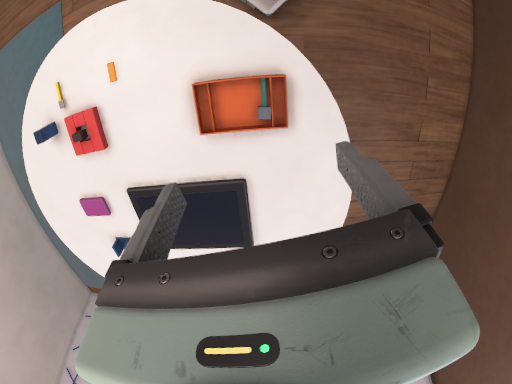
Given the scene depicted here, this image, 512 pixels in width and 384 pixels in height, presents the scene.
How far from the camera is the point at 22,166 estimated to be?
117.2cm

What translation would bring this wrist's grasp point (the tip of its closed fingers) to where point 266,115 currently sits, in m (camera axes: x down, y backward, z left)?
(-0.114, -0.208, -0.017)

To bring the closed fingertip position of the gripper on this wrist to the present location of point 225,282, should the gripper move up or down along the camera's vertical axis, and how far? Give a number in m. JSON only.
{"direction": "down", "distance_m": 0.037}

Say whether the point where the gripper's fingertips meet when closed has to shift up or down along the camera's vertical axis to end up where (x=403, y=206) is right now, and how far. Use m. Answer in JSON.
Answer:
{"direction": "down", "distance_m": 0.018}

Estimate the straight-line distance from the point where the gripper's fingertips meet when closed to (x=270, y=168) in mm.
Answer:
285

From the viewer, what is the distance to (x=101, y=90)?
333mm

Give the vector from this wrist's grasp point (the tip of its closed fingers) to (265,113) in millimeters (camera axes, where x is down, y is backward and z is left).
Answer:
(-117, -206, -16)

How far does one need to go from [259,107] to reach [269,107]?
16 mm

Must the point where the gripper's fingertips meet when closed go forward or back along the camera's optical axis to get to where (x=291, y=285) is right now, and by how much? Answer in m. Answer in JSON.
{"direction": "back", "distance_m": 0.100}

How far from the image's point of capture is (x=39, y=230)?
1509 millimetres

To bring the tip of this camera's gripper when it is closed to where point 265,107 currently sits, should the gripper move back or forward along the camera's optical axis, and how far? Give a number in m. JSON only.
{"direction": "forward", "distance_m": 0.200}

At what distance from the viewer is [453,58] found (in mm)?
824

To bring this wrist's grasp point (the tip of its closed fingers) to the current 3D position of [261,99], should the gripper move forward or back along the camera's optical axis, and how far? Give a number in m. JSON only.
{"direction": "forward", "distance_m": 0.206}

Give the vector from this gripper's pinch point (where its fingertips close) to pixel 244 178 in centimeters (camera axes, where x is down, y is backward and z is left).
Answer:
(-1.4, -28.8, 2.2)

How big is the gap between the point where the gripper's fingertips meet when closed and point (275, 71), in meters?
0.261

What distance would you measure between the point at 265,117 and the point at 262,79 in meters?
0.064

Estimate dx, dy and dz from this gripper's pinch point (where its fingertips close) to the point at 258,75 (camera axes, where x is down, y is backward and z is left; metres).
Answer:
(-0.176, -0.181, -0.004)

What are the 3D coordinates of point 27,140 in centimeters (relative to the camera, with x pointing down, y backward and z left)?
(-13.5, -36.8, 59.8)

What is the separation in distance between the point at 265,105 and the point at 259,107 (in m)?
0.012

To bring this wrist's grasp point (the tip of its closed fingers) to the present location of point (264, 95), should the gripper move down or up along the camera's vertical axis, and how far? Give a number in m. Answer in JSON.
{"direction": "up", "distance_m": 0.145}
